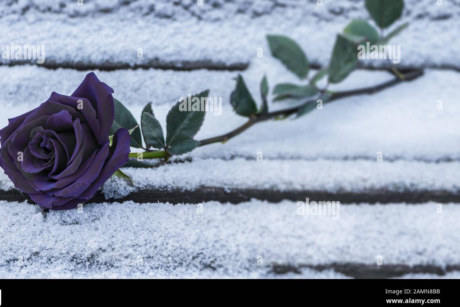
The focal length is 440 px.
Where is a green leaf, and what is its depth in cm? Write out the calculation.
Location: (184, 123)
Endpoints: (171, 153), (204, 90)
Apparent size = sqrt((204 - 171)^2 + (153 - 90)^2) = 71 px
True size: about 5.2 cm
Distance = focal length * true size / apparent size = 440 * 5.2 / 71 = 32.2 cm
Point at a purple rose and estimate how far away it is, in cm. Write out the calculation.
Location: (64, 147)
Endpoints: (16, 188), (113, 104)
Apparent size = sqrt((113 - 16)^2 + (188 - 104)^2) = 128 px
True size: about 8.1 cm
Distance = focal length * true size / apparent size = 440 * 8.1 / 128 = 27.8 cm
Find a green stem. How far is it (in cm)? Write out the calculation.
Location: (292, 110)
Endpoints: (130, 156), (421, 71)
Apparent size = sqrt((421 - 130)^2 + (156 - 71)^2) = 303 px
True size: about 25.9 cm
Distance = focal length * true size / apparent size = 440 * 25.9 / 303 = 37.6 cm
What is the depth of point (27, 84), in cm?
38.2
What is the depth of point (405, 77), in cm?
39.8
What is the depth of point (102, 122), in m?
0.28
